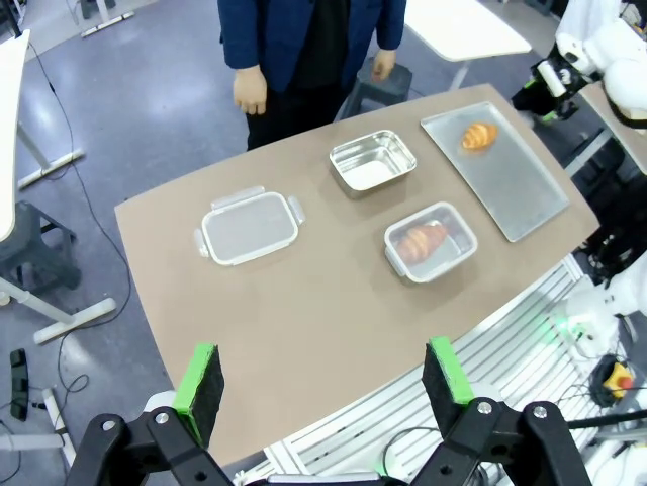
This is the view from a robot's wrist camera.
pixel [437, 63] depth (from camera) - 2.45 m
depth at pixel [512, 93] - 2.44 m
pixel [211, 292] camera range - 0.70 m
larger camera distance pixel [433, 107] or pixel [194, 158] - pixel [194, 158]
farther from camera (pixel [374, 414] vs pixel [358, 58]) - pixel [358, 58]
